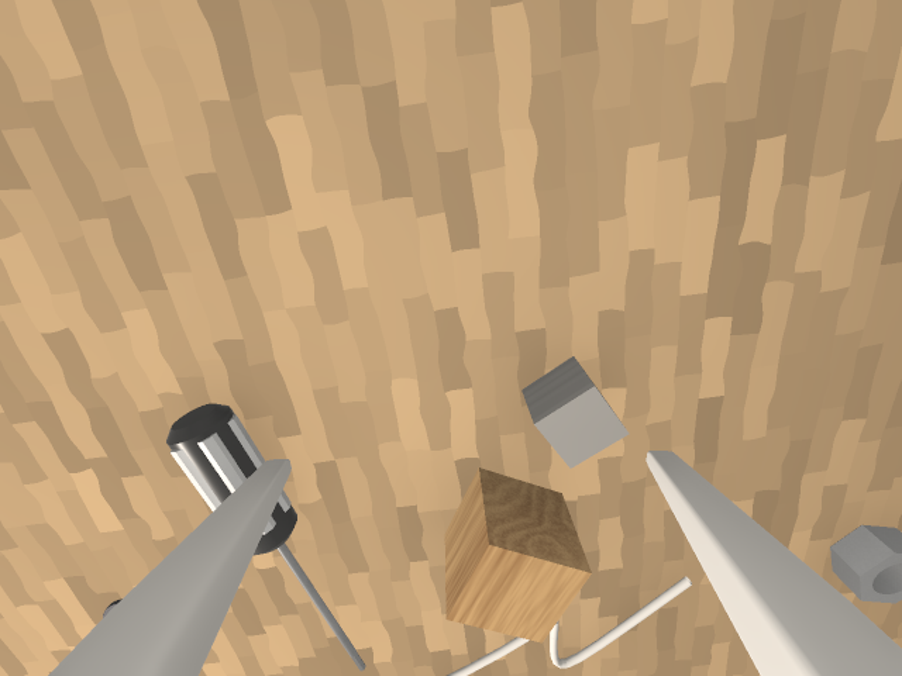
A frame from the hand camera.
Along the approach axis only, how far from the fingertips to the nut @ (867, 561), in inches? It's 0.6 inches.
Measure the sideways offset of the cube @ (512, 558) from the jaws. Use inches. It's 0.5 inches to the right.
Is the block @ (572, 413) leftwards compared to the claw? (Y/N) N
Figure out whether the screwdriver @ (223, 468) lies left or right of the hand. Left for the screwdriver @ (223, 468).
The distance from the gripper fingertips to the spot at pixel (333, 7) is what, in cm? Approximately 12.2 centimetres.
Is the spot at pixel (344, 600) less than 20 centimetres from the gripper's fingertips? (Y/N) Y
